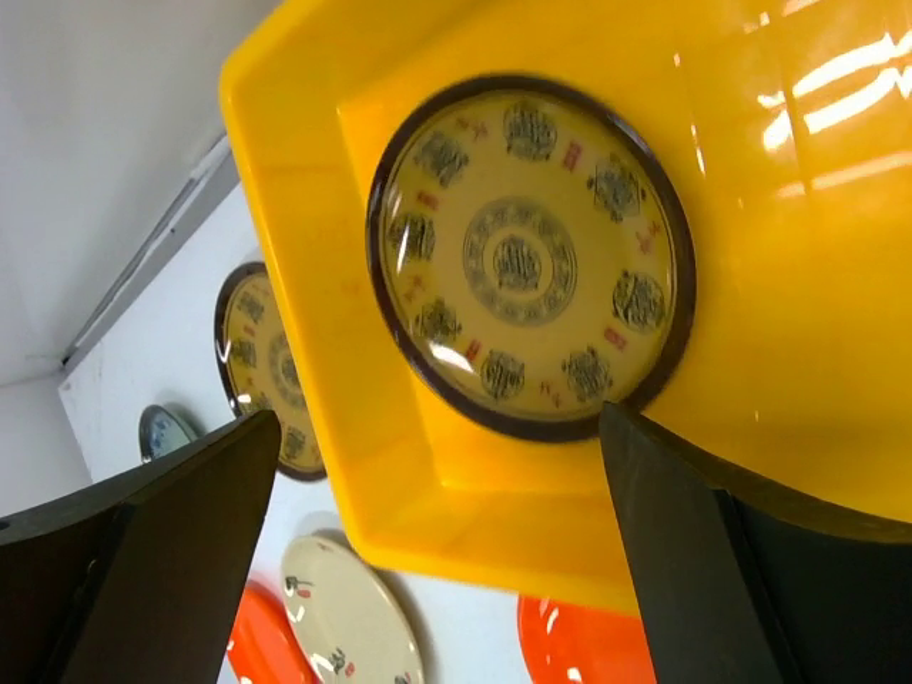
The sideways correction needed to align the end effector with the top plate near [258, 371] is 14.2 cm left.
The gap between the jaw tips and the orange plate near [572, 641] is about 19.4 cm.
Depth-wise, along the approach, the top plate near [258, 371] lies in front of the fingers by 17.2 cm.
